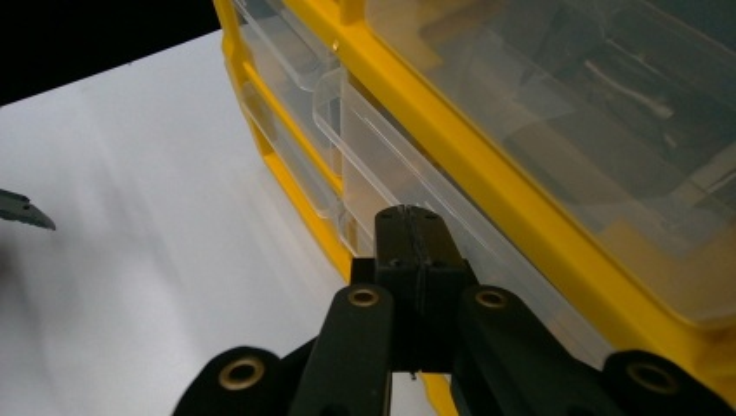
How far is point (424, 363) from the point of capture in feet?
0.268

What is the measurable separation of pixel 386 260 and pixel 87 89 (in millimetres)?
462

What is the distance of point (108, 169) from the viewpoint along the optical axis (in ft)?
1.154

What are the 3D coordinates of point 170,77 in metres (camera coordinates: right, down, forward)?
(-0.216, -0.144, 0.412)

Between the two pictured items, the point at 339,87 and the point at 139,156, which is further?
the point at 139,156

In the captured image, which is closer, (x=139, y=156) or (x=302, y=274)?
(x=302, y=274)

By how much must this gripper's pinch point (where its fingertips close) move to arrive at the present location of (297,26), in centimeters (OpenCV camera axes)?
(-3.6, -7.6, 3.2)

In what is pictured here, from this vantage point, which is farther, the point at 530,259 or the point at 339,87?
the point at 339,87

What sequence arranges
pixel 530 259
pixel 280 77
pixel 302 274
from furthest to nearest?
pixel 302 274
pixel 280 77
pixel 530 259

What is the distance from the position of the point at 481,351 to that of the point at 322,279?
0.248 m

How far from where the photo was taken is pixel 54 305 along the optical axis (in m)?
0.288

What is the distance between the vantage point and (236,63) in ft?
0.812

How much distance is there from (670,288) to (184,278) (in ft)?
1.017

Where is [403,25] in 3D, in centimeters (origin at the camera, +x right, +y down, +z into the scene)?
(1.0, -5.1, 10.4)

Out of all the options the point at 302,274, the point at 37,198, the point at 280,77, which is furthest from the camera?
the point at 37,198

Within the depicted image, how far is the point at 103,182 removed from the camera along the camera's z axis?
1.130ft

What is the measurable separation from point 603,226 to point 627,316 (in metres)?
0.019

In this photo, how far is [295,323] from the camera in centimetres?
28.5

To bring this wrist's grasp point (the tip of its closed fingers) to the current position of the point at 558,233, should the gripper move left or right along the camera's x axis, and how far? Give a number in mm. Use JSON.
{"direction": "right", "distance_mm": 34}

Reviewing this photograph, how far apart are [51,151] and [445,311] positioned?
0.433 m

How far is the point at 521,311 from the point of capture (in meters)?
0.070

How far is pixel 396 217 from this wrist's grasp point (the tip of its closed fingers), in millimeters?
4

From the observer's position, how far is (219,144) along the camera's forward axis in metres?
0.368

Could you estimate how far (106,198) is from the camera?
336mm

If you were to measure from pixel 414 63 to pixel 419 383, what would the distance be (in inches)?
9.16

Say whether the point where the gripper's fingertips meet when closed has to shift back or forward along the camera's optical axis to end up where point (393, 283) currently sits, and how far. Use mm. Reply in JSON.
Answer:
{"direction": "back", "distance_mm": 33}

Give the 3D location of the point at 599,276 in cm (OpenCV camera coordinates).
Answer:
(4.9, 1.5, 8.0)
